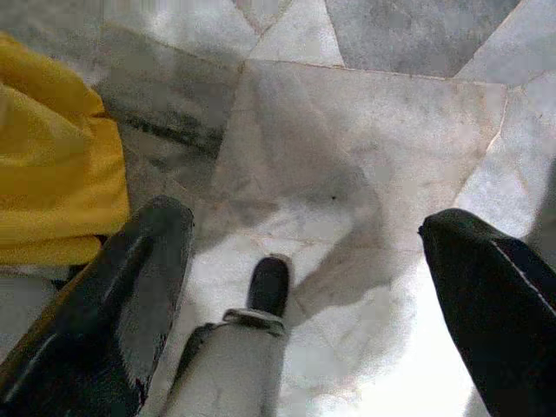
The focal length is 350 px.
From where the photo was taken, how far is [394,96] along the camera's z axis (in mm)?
634

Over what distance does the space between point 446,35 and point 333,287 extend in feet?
1.640

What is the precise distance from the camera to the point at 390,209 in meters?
0.637

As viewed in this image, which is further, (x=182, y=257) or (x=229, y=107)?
(x=229, y=107)

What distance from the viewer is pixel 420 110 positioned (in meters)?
0.633

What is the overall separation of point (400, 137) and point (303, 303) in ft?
1.151

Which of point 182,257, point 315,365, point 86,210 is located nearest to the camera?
point 182,257

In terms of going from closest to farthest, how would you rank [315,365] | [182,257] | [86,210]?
[182,257] < [86,210] < [315,365]

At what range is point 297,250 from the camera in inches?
25.25

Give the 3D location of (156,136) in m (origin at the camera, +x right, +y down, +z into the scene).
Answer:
(-0.226, -0.126, 0.639)

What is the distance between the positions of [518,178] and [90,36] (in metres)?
0.823

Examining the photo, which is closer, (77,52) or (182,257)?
(182,257)

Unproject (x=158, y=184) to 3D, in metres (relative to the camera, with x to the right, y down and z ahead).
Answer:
(-0.222, -0.039, 0.639)

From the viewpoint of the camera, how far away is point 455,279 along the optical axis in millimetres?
84

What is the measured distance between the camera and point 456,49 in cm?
62.8

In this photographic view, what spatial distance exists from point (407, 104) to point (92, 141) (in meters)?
0.549

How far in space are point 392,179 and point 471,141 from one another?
0.159m

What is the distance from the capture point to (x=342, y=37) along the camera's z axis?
2.072ft

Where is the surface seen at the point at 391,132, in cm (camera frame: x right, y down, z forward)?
(20.3, -13.3, 63.6)

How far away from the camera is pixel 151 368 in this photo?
0.074 metres

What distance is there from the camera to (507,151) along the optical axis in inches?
24.80

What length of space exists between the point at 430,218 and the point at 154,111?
2.068 feet
